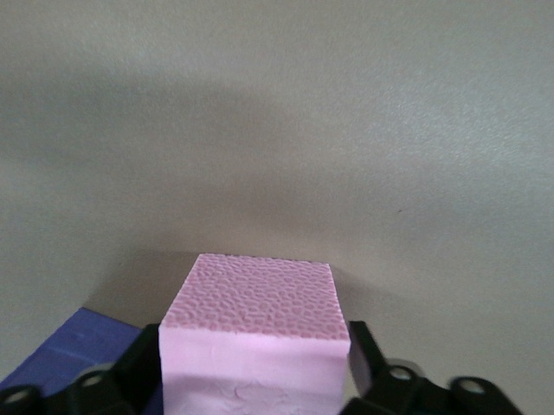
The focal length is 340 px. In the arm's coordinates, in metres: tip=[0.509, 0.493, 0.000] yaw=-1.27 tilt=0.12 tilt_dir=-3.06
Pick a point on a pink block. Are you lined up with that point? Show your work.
Pink block: at (254, 341)
Spot straight below the gripper: (257, 326)
Error right in the picture: about 0.004 m
Error up in the picture: about 0.030 m, ignoring height (the point only appears below the landing spot because of the viewpoint)
Picture right, in the arm's axes = (cos(yaw), sin(yaw)) = (cos(-1.27), sin(-1.27)) = (0.296, -0.955)
Picture up, in the arm's axes = (-sin(yaw), cos(yaw)) = (0.955, 0.296)
Move = error right * picture right + error up * picture up = 0.004 * (0.296, -0.955) + 0.030 * (0.955, 0.296) = (0.030, 0.005) m
New position = tip + move = (0.509, 0.493) + (0.030, 0.005) = (0.539, 0.498) m
Distance to move = sqrt(0.030^2 + 0.005^2) = 0.030 m
Lined up (within 0.02 m)? 0.030 >= 0.02, so no
